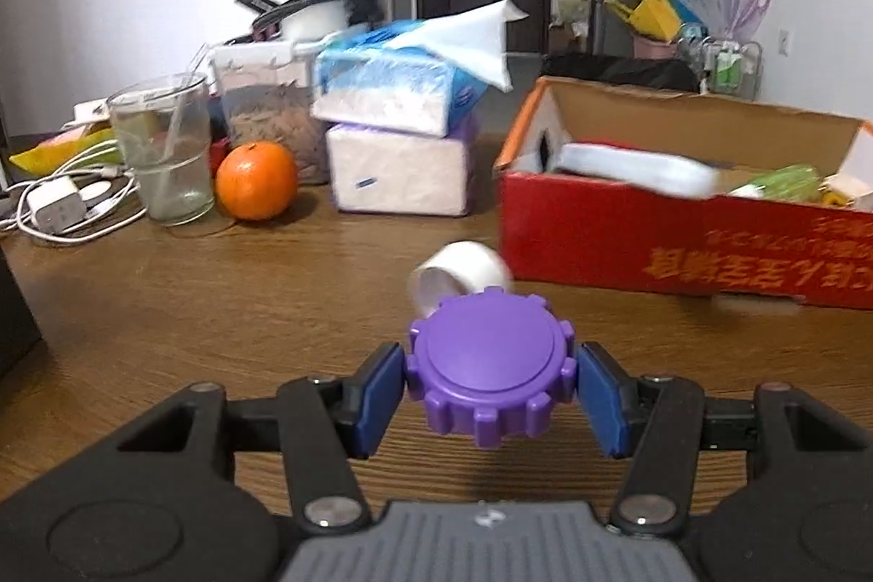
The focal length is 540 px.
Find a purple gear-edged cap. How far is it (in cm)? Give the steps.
Pixel: (489, 361)
Opposite edges: (408, 367), (575, 367)
Apparent size = 575 − 408 = 167 px
Physical size ≈ 4.4 cm
Depth = focal length × physical size ÷ apparent size = 540 × 4.4 ÷ 167 = 14.2 cm
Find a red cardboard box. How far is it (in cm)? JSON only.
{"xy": [565, 228], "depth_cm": 29.2}
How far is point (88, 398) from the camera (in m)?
0.210
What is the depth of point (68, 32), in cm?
237.7
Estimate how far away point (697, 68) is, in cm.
186.8
